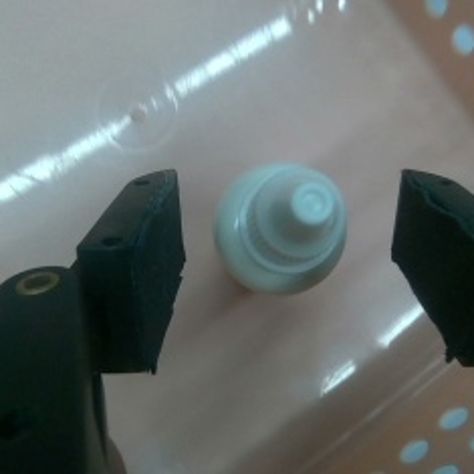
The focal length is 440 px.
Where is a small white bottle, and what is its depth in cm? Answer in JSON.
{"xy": [273, 198], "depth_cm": 11.2}
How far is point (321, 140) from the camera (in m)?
0.152
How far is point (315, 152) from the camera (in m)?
0.152
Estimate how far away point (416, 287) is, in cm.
10.2
